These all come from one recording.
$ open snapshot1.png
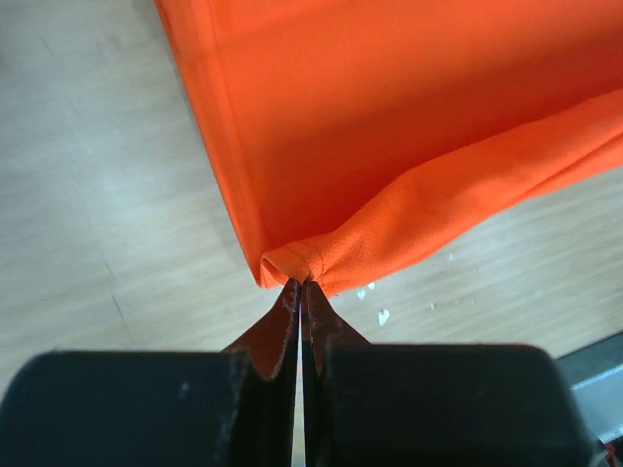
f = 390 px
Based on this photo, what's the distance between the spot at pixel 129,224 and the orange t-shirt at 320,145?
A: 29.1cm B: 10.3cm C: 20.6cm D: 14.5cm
B
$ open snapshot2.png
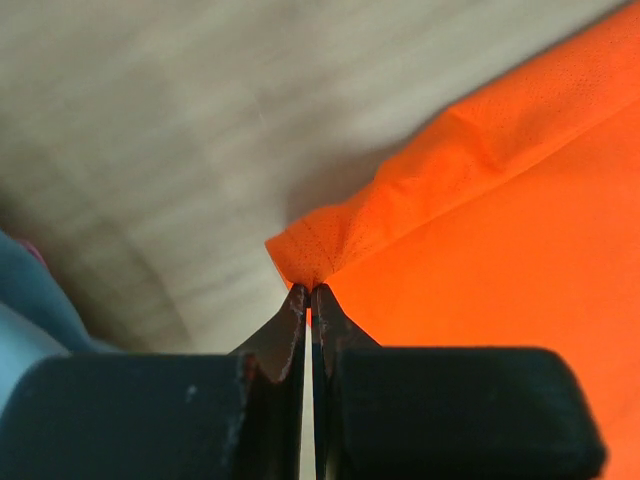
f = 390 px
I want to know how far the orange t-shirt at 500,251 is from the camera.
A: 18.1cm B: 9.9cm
A
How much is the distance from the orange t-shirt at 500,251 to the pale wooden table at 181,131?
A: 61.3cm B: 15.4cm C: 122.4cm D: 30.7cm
B
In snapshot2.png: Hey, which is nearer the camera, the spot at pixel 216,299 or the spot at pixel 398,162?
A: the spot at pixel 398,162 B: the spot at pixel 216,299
A
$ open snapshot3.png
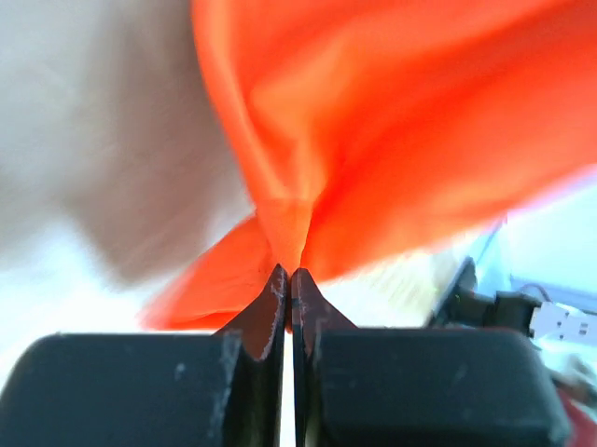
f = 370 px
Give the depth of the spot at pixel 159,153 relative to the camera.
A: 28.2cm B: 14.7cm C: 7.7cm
A
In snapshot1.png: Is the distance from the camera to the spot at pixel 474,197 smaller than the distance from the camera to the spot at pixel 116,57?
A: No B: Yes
A
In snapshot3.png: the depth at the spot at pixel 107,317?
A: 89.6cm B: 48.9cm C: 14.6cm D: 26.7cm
D
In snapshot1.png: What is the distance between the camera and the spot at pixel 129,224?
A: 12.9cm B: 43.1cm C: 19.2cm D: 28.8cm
C
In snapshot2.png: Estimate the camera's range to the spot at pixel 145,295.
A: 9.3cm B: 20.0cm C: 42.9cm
B
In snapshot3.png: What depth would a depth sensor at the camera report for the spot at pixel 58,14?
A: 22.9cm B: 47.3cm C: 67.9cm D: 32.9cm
A
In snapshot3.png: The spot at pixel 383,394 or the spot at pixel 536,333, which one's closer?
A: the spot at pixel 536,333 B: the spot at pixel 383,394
B
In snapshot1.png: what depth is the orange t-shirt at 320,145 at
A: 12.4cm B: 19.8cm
B
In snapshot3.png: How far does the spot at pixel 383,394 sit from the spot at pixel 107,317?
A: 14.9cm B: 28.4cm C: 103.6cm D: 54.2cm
B
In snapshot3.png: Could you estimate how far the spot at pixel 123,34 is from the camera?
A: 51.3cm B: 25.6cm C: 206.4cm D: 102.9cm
B
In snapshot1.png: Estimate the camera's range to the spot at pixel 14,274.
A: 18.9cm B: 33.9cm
A
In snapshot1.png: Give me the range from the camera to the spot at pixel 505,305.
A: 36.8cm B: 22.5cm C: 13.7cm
A
